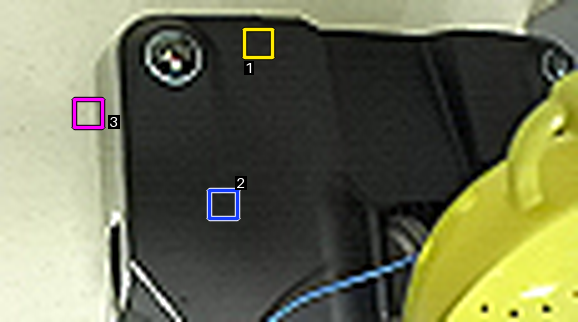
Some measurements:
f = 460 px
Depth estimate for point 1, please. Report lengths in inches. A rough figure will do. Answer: 20 inches.
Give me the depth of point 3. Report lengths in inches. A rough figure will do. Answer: 28 inches.
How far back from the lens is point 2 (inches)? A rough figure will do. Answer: 18 inches.
